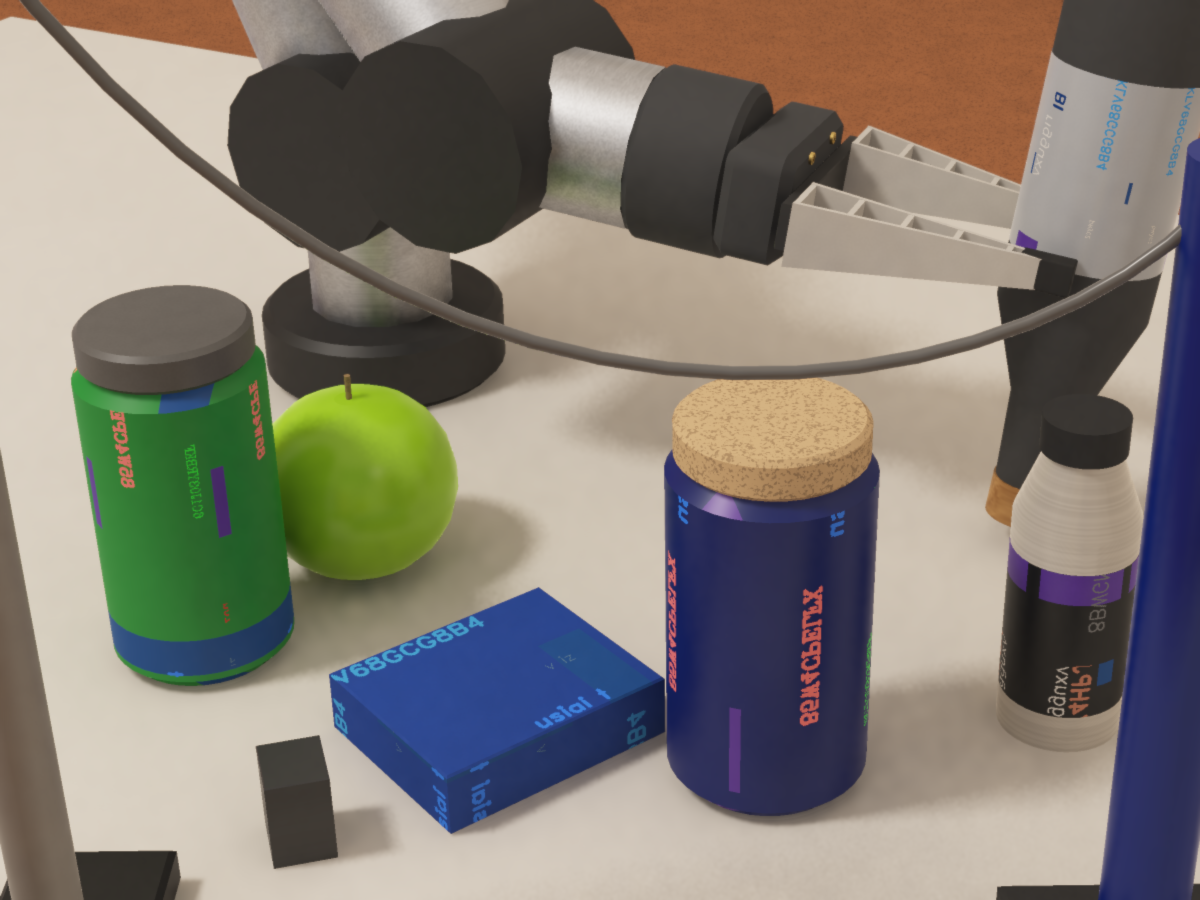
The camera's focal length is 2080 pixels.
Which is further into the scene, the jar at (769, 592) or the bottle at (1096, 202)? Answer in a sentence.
Ranking the jar at (769, 592) and the bottle at (1096, 202) by depth, the farther comes out as the bottle.

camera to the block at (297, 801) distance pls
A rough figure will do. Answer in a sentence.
Judging by eye, the block at (297, 801) is 69 cm from the camera.

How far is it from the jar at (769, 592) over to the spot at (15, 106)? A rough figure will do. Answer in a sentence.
The jar at (769, 592) and the spot at (15, 106) sit about 88 cm from each other.

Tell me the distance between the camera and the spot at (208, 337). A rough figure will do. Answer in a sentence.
The range from the camera to the spot at (208, 337) is 73 cm.

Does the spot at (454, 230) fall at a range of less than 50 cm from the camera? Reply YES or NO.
NO.

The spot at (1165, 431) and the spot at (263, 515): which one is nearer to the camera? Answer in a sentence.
Depth-wise, of the spot at (1165, 431) and the spot at (263, 515), the nearer is the spot at (1165, 431).

